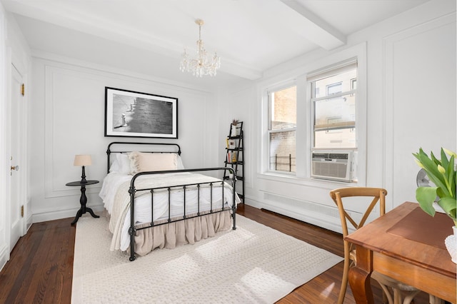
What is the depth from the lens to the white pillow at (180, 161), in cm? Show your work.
Opposite edges: (177, 154), (180, 169)
Real size across the view ~ 30.1 cm
Size in pixels = sqrt((180 - 177)**2 + (169 - 154)**2) = 15 px
Focal length ~ 210 px
Distance = focal length * real size / size in pixels = 210 * 30.1 / 15 = 421.4 cm
